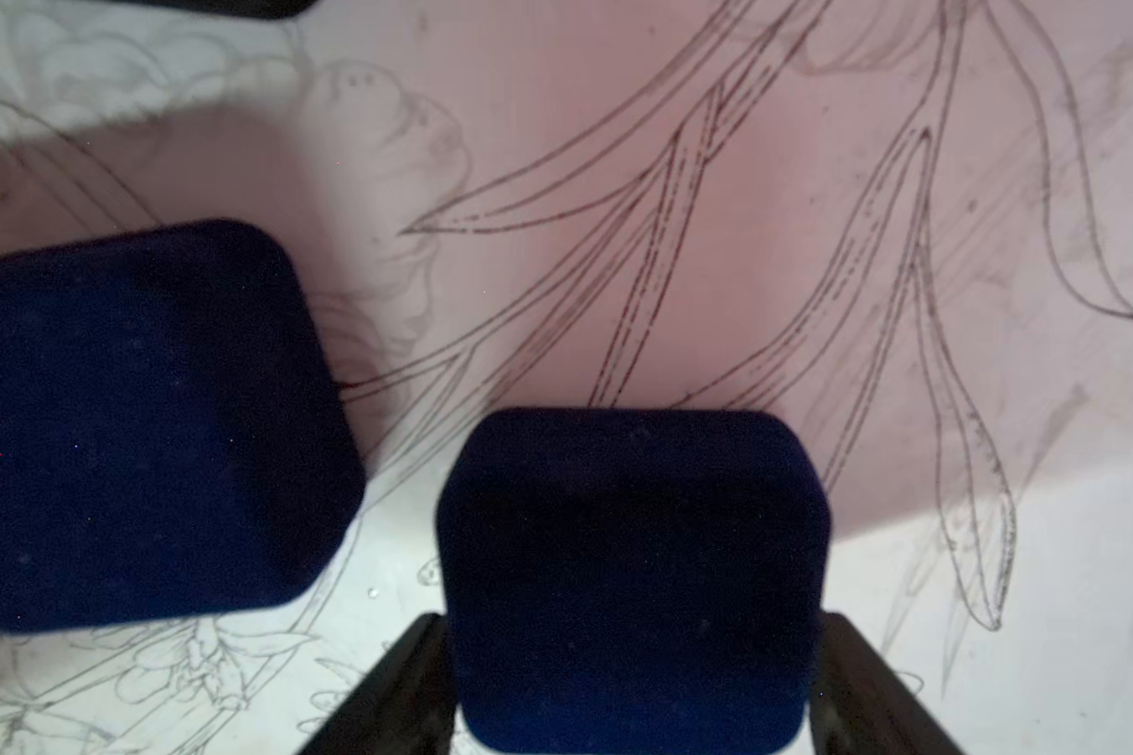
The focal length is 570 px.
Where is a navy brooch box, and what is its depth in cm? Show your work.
Position in the image: (629, 530)
Edge pixels: (442, 580), (822, 585)
Apparent size = √((822 − 442)² + (585 − 580)²) = 380 px
True size ≈ 5.7 cm
Distance from the camera = focal length × true size / apparent size = 570 × 5.7 / 380 = 8.6 cm
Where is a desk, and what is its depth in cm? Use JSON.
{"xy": [1060, 444], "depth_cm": 10.1}
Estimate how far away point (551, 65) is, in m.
0.081
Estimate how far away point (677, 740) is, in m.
0.093
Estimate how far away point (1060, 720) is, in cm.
12.4
